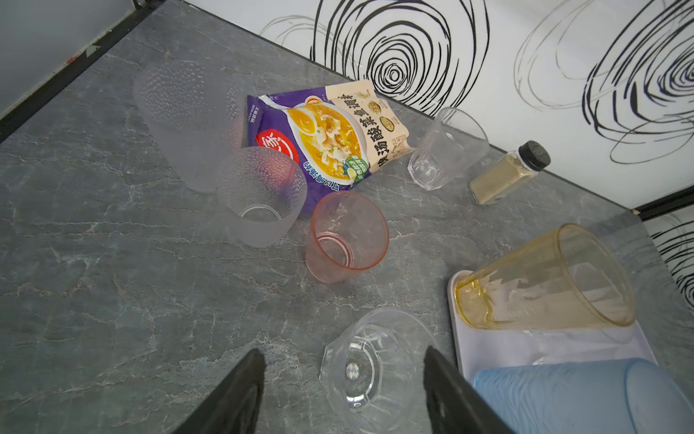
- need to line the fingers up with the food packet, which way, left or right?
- left
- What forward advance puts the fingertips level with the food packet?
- about 29.9 centimeters
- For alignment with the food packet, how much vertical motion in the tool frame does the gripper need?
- 4.4 centimeters up
